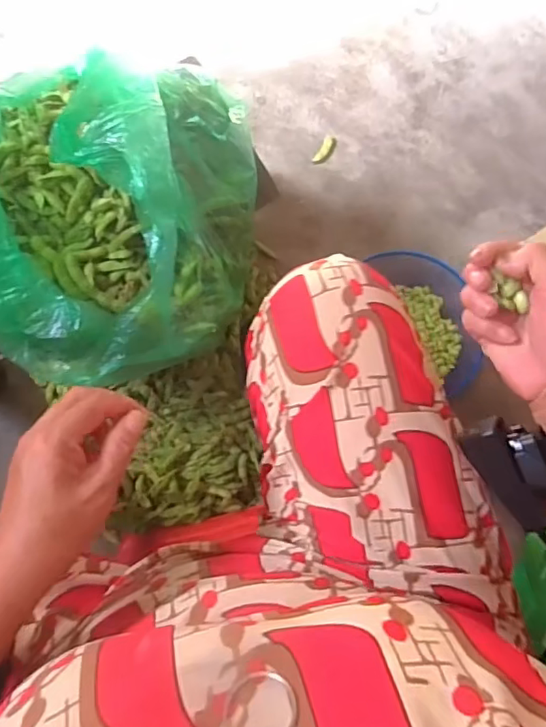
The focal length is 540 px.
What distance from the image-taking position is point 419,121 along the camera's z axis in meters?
0.97

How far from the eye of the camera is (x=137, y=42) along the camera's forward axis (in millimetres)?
1001

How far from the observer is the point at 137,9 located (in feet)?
3.31

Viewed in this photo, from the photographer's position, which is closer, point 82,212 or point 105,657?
point 105,657

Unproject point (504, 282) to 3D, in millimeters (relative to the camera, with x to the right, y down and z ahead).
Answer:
(165, -61, 399)

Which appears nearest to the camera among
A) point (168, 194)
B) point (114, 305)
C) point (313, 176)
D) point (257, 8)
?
point (168, 194)

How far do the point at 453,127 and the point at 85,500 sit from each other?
3.116 ft

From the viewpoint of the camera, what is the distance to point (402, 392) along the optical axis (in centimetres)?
39.6

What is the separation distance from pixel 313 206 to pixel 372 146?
161 millimetres

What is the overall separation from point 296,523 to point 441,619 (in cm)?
16.4

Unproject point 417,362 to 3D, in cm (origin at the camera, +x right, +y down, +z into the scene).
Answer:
(10.5, -0.3, 41.1)

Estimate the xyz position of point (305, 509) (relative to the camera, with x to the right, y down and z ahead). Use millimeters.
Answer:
(22, 103, 414)

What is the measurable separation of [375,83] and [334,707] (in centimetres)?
100.4

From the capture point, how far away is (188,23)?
3.345ft

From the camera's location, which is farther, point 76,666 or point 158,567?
point 158,567

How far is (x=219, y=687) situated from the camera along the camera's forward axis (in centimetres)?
24.2

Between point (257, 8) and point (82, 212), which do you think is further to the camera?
point (257, 8)

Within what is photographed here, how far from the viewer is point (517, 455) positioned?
0.36 metres

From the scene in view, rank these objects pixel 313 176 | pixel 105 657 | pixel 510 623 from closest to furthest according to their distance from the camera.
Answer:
pixel 105 657 → pixel 510 623 → pixel 313 176

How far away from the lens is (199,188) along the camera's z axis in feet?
1.94

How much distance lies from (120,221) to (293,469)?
1.028 ft

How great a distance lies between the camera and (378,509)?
39.2 cm

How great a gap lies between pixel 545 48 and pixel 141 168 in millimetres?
972
